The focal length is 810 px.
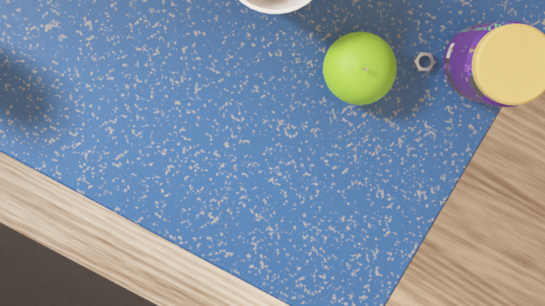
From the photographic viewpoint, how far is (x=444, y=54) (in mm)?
711

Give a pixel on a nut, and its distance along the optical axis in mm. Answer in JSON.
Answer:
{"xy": [430, 64], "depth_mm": 714}

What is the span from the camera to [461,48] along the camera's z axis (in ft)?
2.170

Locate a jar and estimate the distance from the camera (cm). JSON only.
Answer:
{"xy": [497, 63], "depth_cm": 61.8}

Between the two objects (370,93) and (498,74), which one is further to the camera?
(370,93)

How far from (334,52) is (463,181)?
0.769m

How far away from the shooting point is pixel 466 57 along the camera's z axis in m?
0.638

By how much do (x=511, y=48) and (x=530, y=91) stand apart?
3.7 centimetres

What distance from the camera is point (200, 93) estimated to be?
720mm

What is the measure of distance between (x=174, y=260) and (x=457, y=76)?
82.4 centimetres

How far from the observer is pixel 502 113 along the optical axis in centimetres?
136.7

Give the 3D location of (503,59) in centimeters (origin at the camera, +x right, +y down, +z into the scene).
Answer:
(17.6, -7.2, 61.8)

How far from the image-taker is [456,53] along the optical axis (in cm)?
67.2

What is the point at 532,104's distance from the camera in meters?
1.367

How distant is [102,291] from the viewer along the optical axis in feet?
4.341

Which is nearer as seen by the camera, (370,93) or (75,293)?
(370,93)

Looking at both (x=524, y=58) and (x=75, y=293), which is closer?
(x=524, y=58)

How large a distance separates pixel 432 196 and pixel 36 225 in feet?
2.769

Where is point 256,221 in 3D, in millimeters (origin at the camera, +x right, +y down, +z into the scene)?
(-15, 62, 736)
